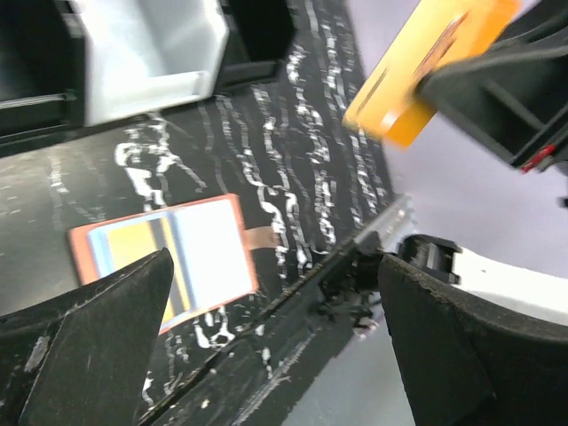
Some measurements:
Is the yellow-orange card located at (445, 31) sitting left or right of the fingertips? Right, as far as I can tell.
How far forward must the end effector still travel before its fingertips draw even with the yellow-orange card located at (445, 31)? The yellow-orange card located at (445, 31): 8.4 centimeters.
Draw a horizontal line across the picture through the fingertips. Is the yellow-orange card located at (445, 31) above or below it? In the picture, the yellow-orange card located at (445, 31) is above the fingertips.
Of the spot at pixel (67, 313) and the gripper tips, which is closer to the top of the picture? The gripper tips are nearer the top of the picture than the spot at pixel (67, 313).
